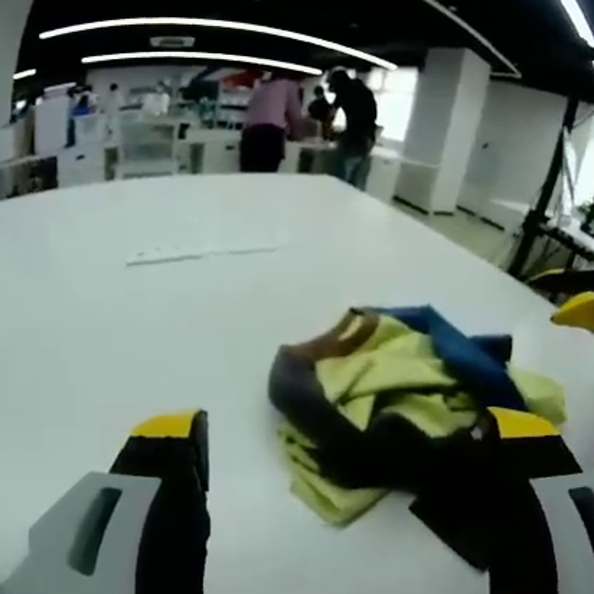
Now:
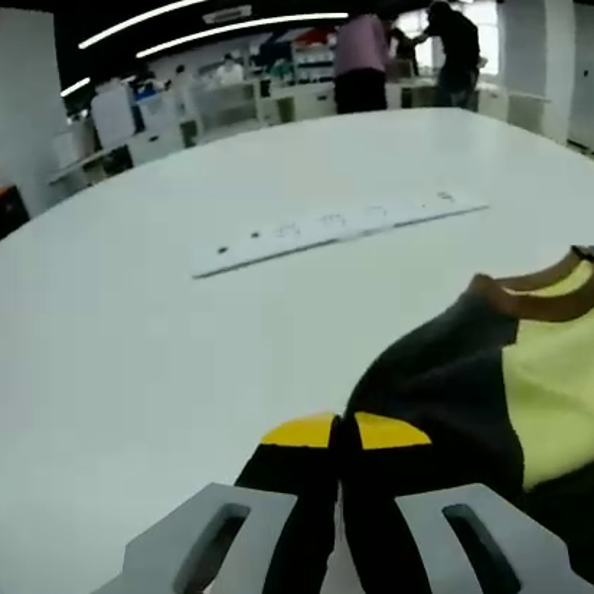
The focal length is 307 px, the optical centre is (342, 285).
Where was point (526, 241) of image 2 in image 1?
[308, 268]
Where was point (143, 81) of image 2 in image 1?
[81, 90]
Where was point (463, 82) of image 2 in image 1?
[359, 148]
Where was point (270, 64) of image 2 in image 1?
[195, 99]
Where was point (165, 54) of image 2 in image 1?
[106, 65]
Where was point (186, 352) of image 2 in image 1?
[118, 298]
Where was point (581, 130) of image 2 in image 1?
[470, 197]
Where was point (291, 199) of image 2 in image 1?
[180, 234]
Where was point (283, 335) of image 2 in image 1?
[165, 295]
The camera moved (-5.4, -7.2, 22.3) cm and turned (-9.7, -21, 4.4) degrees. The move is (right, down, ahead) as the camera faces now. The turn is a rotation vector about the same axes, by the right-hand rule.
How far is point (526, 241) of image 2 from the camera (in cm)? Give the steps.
Same point in image 1: (308, 268)
Lens distortion: too large to triangulate
Estimated depth ≈ 24.6 cm
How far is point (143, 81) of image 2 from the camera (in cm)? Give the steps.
Same point in image 1: (81, 90)
Lens distortion: too large to triangulate
Estimated depth ≈ 307.4 cm
